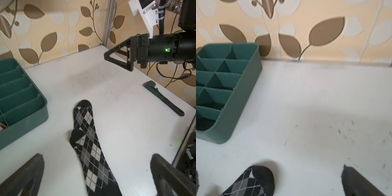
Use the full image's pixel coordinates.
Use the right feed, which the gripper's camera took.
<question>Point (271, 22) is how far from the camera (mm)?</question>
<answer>455</answer>
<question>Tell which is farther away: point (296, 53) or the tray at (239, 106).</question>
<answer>point (296, 53)</answer>
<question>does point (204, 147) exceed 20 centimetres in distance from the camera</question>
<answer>Yes</answer>
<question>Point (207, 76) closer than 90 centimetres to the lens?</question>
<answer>Yes</answer>
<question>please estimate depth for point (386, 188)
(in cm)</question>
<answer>28.4</answer>
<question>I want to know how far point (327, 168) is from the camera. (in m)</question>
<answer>0.307</answer>
